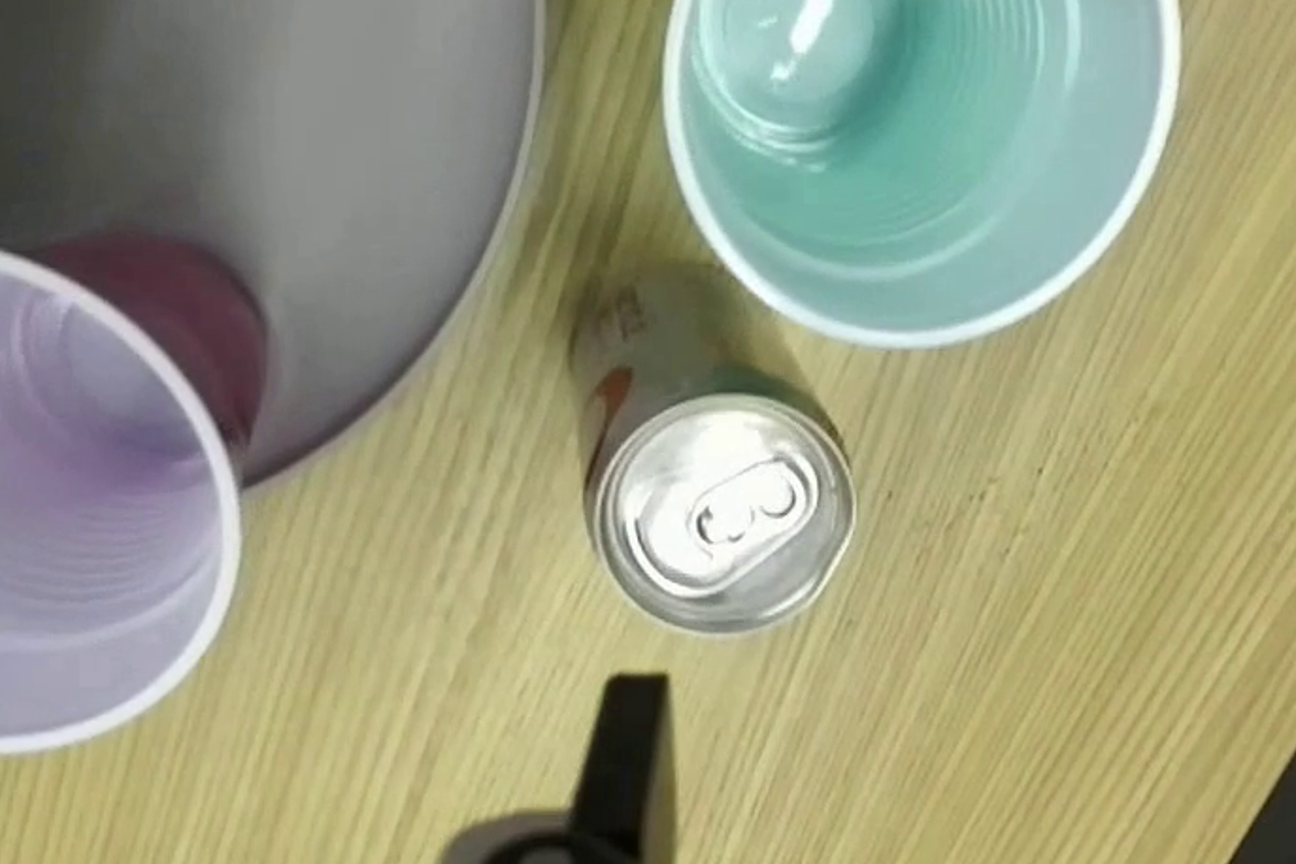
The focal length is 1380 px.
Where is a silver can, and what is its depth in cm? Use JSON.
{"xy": [719, 493], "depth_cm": 28.3}
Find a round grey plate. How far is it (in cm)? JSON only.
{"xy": [223, 74], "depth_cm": 32.4}
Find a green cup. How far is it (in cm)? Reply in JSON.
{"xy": [919, 49], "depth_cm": 33.6}
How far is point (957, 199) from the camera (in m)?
0.297
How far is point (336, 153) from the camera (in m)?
0.335
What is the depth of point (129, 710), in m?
0.252
